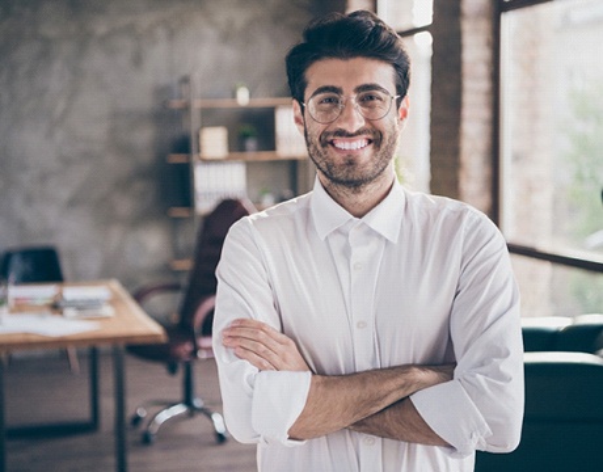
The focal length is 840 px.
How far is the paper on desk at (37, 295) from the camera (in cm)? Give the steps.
Edge pixels: (9, 295), (57, 293)
True size ≈ 27.5 cm
Size in pixels = √((57 - 9)² + (295 - 293)²) = 48 px
Depth = focal length · true size / size in pixels = 840 · 27.5 / 48 = 481.2 cm
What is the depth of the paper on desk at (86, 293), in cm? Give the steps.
Edge pixels: (62, 292), (111, 292)
True size ≈ 26.4 cm
Size in pixels = 111 - 62 = 49 px
Depth = focal length · true size / size in pixels = 840 · 26.4 / 49 = 452.6 cm
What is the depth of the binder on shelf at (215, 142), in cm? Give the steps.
Edge pixels: (213, 126), (213, 159)
True size ≈ 27.1 cm
Size in pixels = 159 - 126 = 33 px
Depth = focal length · true size / size in pixels = 840 · 27.1 / 33 = 689.8 cm
